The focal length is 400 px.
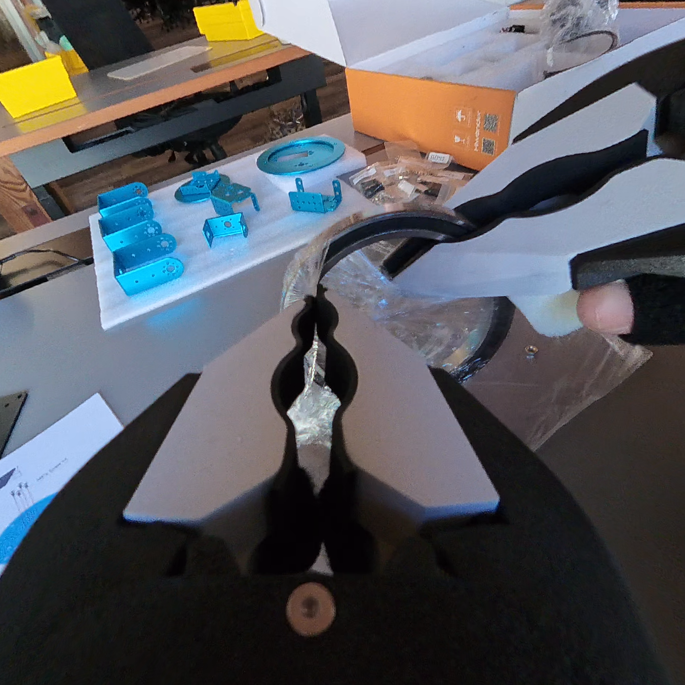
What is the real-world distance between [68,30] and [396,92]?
6.152 feet

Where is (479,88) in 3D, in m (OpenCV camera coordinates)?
(0.137, -0.259, 0.407)

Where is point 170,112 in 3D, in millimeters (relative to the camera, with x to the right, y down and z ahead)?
(-528, -701, 1161)

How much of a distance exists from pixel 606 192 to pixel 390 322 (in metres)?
0.081

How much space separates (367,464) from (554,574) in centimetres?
3.1

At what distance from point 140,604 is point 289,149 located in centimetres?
58.8

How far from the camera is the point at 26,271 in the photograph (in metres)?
0.473

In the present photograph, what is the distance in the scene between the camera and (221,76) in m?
1.057

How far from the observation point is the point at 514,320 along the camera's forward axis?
306 mm

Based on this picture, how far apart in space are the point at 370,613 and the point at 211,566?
0.023 metres

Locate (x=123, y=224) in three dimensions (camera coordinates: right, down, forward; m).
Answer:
(-0.281, -0.151, 0.487)

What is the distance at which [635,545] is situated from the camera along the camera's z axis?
0.658 ft

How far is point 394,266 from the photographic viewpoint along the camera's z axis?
0.518ft

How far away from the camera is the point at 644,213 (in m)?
0.114

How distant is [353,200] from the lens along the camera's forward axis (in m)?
0.460

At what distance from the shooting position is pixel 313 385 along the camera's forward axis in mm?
164

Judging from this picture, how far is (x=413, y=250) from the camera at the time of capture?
0.154 m

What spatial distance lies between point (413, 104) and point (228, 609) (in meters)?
0.558
